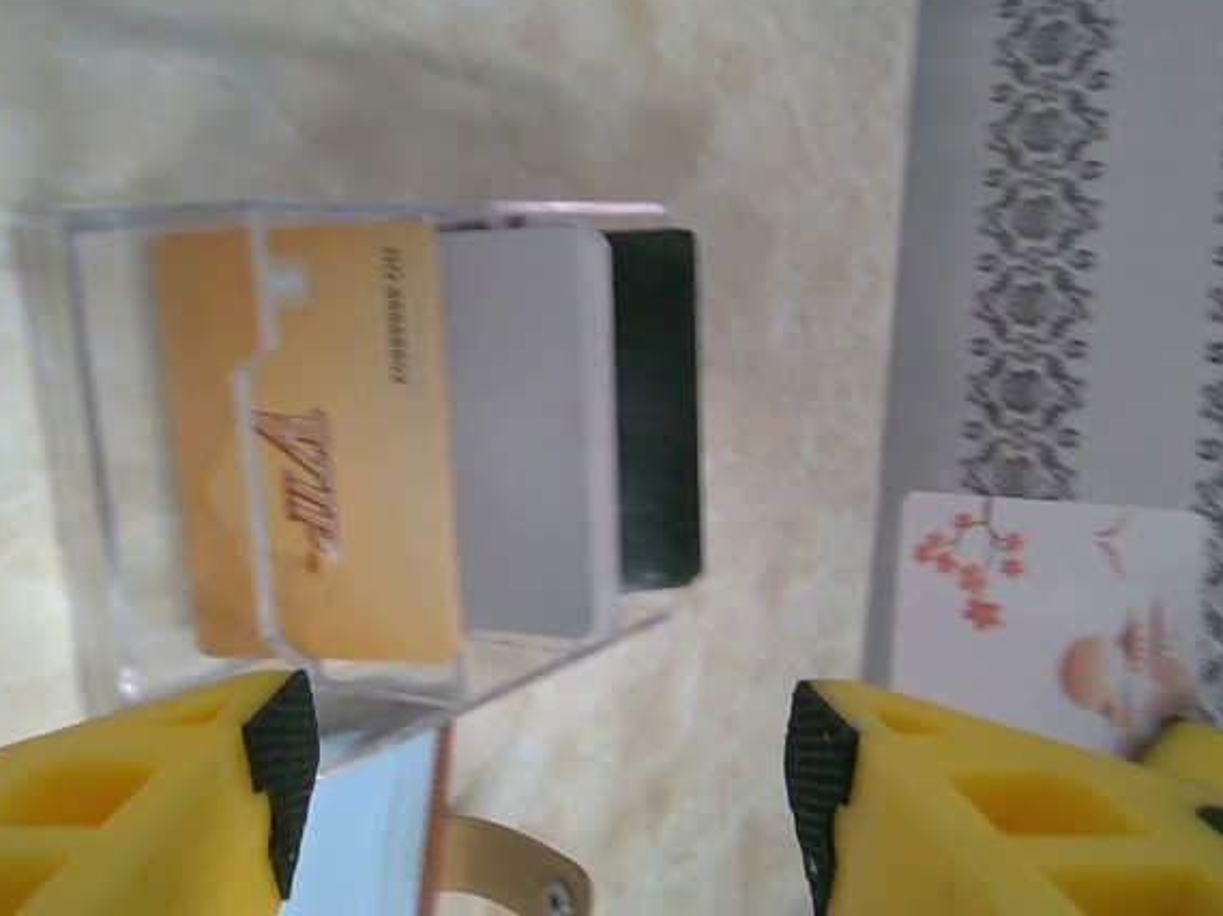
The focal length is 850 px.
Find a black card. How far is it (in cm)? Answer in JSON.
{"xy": [657, 402], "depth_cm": 19.7}
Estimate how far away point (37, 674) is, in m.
0.16
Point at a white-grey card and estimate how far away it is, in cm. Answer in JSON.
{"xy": [528, 434], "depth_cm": 17.1}
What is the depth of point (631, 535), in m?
0.20
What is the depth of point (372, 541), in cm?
16.3
